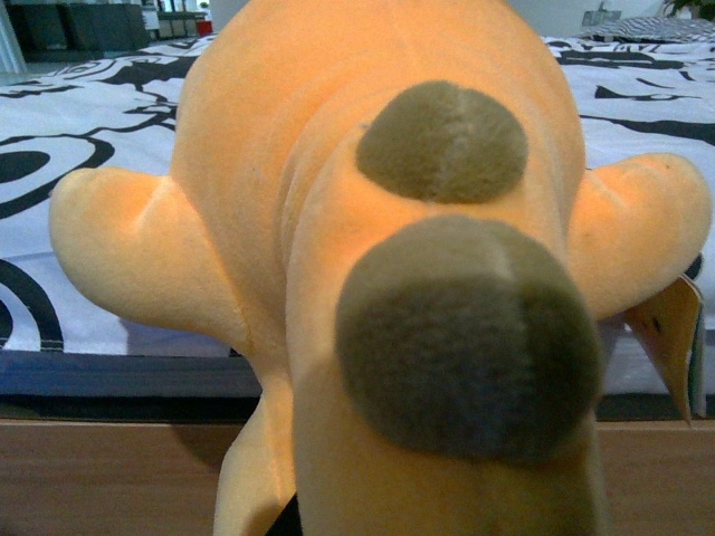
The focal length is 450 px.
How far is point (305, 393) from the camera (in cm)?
6.4
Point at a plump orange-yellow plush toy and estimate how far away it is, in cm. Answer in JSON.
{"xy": [463, 304], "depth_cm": 5.0}
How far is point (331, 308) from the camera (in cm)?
6.0
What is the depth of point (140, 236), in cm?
10.5
